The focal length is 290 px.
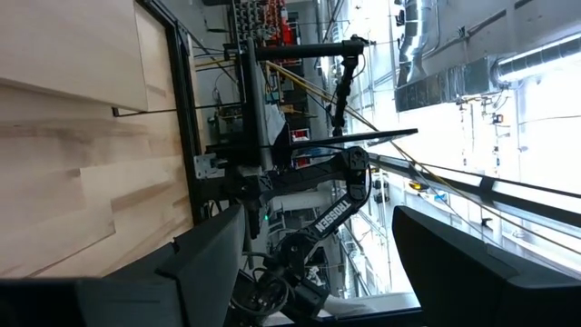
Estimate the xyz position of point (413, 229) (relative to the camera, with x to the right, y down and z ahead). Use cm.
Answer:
(3.7, 2.0, 9.1)

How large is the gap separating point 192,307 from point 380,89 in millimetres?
5056

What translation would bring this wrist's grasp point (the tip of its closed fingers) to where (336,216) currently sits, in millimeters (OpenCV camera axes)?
(83, 90, 525)

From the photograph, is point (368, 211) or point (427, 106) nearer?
point (427, 106)

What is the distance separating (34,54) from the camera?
232 mm

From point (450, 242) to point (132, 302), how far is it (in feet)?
0.234

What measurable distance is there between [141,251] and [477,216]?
3.513m

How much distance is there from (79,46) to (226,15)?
536.8cm

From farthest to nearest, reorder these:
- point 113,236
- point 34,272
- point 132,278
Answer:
point 113,236, point 34,272, point 132,278

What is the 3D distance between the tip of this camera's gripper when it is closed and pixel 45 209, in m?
0.298

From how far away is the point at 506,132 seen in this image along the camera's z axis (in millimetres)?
2622

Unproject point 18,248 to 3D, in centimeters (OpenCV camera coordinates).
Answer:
(-23.2, 6.9, 24.6)

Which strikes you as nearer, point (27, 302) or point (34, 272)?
point (27, 302)

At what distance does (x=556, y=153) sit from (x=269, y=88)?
235.3 centimetres

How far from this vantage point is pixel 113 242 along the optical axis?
1.217 feet

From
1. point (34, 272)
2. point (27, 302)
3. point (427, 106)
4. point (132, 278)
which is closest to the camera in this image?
point (27, 302)

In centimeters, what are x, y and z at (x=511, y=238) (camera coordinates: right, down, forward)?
(202.1, 66.8, 269.3)

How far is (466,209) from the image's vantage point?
3301 millimetres

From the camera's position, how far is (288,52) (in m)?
1.059

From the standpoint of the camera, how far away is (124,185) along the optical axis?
41.1 cm

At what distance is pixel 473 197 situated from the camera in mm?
2040

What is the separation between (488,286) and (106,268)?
1.331 feet

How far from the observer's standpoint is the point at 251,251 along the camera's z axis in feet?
3.208

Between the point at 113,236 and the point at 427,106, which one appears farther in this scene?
the point at 427,106

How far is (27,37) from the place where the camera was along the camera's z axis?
0.746ft

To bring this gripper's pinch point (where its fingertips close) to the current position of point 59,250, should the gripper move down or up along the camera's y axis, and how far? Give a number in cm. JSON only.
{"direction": "down", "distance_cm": 6.4}

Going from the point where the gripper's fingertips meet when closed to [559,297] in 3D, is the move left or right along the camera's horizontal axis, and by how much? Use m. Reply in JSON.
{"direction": "right", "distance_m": 0.033}
